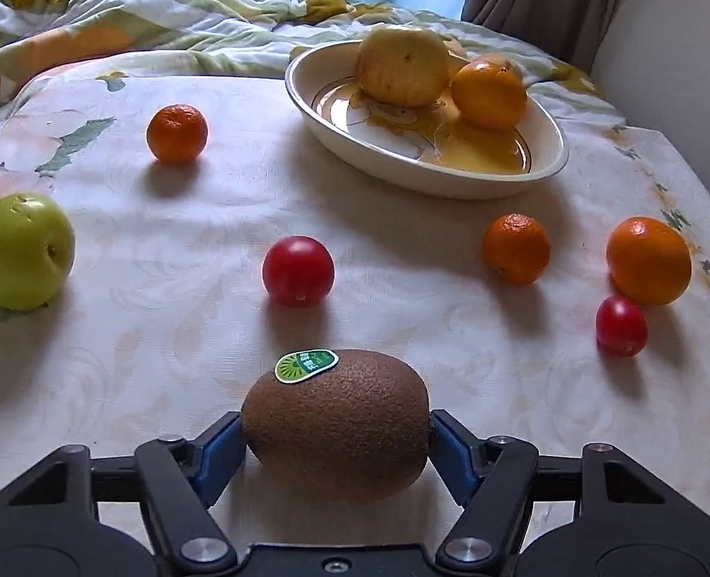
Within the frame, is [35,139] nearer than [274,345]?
No

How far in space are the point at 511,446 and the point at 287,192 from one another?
0.19m

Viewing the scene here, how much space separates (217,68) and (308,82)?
0.47 m

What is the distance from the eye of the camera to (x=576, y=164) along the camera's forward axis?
332 millimetres

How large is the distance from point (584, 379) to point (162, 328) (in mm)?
199

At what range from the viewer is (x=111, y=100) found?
0.29m

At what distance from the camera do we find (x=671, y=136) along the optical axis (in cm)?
88.0

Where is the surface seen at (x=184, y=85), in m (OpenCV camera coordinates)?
(-0.134, -0.165, 0.316)

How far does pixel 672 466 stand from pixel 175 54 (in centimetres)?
81.4

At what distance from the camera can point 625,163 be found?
14.08 inches

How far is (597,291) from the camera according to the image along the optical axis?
239 millimetres

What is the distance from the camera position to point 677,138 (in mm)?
858

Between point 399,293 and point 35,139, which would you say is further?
point 35,139

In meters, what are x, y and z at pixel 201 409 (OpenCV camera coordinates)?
(-0.058, 0.046, 0.160)

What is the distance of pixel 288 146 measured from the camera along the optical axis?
0.27 meters

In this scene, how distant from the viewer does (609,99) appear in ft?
3.70

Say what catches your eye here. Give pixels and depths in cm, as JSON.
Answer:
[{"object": "yellow apple", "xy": [403, 65], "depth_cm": 28.1}, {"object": "brown kiwi", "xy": [336, 425], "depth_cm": 11.9}, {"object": "cream oval bowl", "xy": [336, 140], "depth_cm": 23.7}, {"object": "orange", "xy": [490, 95], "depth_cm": 29.0}, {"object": "green apple", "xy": [21, 251], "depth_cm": 14.7}, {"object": "rumpled floral blanket", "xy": [96, 32], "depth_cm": 65.5}]

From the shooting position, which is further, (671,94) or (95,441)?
(671,94)
